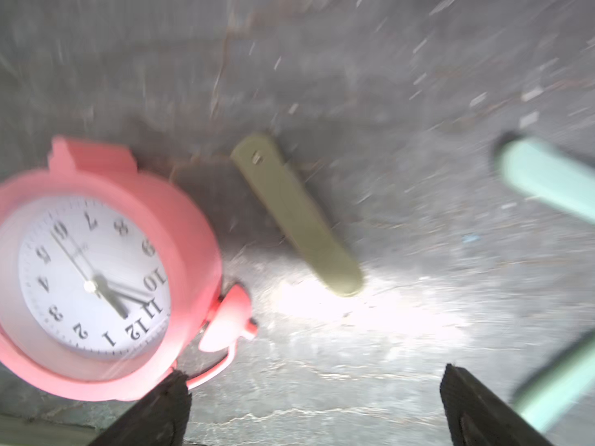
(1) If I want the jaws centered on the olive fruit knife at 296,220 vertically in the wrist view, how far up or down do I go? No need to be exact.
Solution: Up by 1 inch.
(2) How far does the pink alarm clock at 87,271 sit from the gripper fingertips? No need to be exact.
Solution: 5 inches.
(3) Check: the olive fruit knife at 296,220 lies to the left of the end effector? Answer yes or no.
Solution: Yes.
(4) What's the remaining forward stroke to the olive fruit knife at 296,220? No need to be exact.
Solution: 3 inches.
